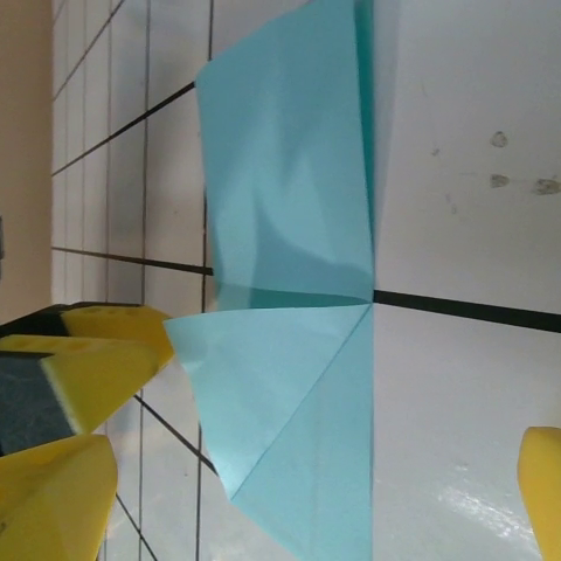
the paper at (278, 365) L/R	left
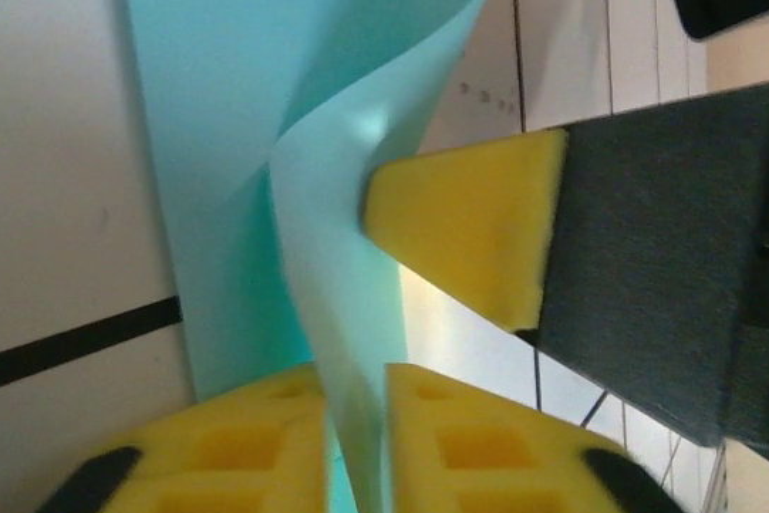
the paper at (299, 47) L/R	left
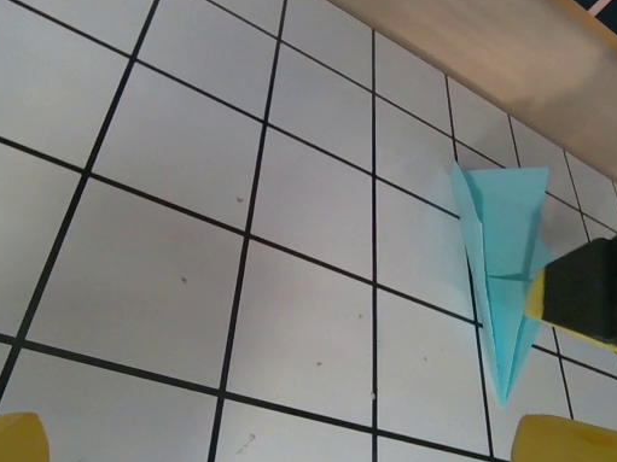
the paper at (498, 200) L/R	right
